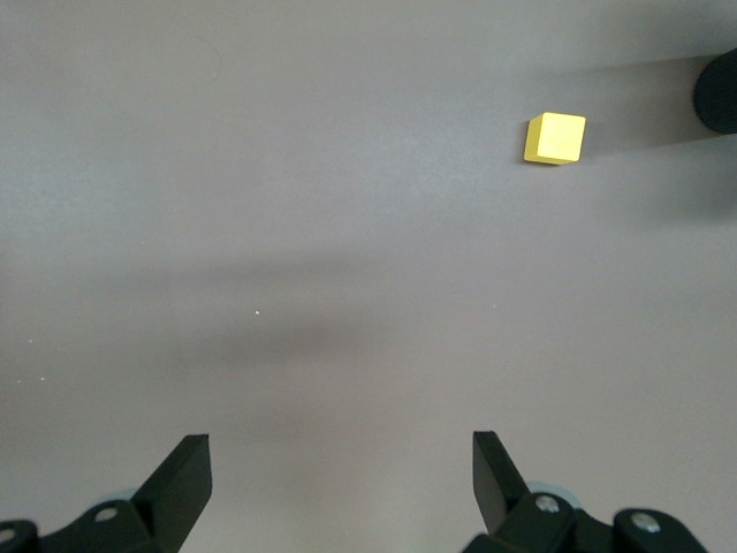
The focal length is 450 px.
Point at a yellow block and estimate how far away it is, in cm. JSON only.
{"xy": [554, 133], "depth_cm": 50.2}
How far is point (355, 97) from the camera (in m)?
0.55
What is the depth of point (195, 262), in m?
0.58
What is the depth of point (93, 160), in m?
0.56
